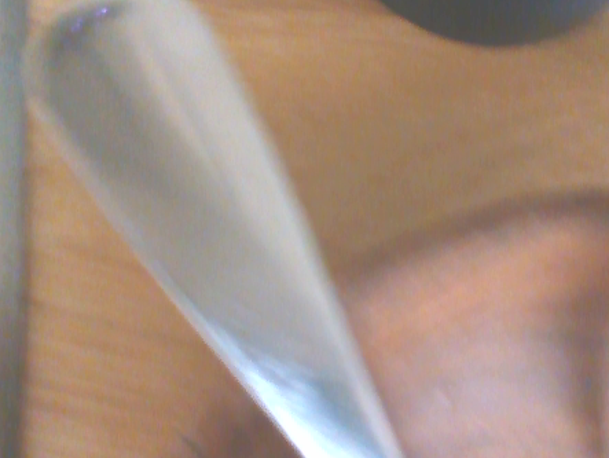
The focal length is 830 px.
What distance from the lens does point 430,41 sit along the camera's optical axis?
8.18 inches

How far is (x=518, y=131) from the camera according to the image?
208mm

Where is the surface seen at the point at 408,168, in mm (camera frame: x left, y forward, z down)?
(-26, 203, -15)

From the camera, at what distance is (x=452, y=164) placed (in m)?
0.20

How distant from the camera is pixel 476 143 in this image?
0.677ft

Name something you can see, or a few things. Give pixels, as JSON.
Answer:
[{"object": "wooden bowl", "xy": [569, 383]}]

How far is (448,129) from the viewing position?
206mm

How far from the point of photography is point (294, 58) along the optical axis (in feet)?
0.67

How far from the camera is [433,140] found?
0.20m

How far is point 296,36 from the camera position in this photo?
0.671 ft
